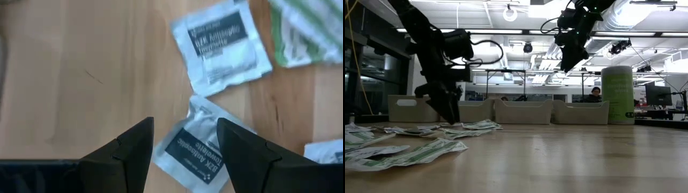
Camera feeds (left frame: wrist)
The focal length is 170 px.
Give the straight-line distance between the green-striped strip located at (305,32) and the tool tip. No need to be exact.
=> Estimated at 10 cm.
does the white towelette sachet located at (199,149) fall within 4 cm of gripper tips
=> Yes.
